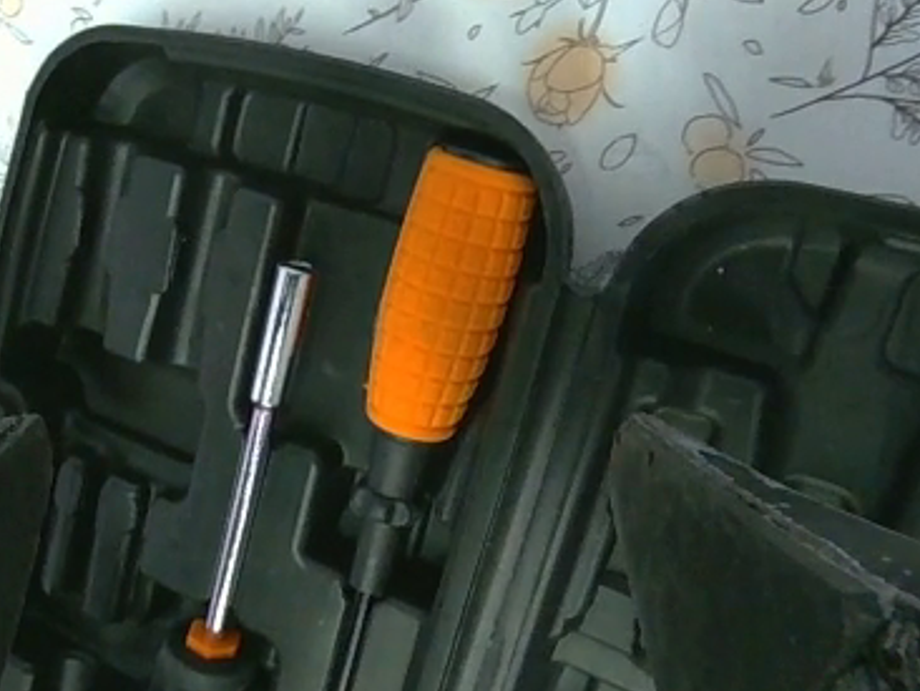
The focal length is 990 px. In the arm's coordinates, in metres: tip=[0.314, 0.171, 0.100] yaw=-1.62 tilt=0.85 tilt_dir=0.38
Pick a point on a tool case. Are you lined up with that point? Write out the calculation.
Tool case: pixel (916, 368)
Going straight down, the gripper lands at: (455, 376)
Gap right in the image ≈ 0.083 m
Gap up in the image ≈ 0.006 m
Image right, in the arm's axes = (cos(yaw), sin(yaw)) = (cos(-1.62), sin(-1.62)) = (-0.049, -0.999)
Image up, in the arm's axes = (-sin(yaw), cos(yaw)) = (0.999, -0.049)
Move = gap right · image right + gap up · image up = 0.083 · (-0.049, -0.999) + 0.006 · (0.999, -0.049) = (0.002, -0.083) m
Goal = tip + move = (0.314, 0.171) + (0.002, -0.083) = (0.316, 0.088) m
Length of the move = √(0.002² + (-0.083)²) = 0.083 m
Lined up (within 0.02 m)? 0.083 ≥ 0.02, so no
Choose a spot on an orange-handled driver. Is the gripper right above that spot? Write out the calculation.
Orange-handled driver: pixel (463, 232)
Going straight down, the gripper lands at: (455, 376)
Gap right in the image ≈ 0.003 m
Gap up in the image ≈ 0.030 m
Image right, in the arm's axes = (cos(yaw), sin(yaw)) = (cos(-1.62), sin(-1.62)) = (-0.049, -0.999)
Image up, in the arm's axes = (-sin(yaw), cos(yaw)) = (0.999, -0.049)
Move = gap right · image right + gap up · image up = 0.003 · (-0.049, -0.999) + 0.030 · (0.999, -0.049) = (0.030, -0.004) m
Goal = tip + move = (0.314, 0.171) + (0.030, -0.004) = (0.344, 0.167) m
Length of the move = √(0.030² + (-0.004)²) = 0.030 m
Lined up (within 0.02 m)? 0.030 ≥ 0.02, so no
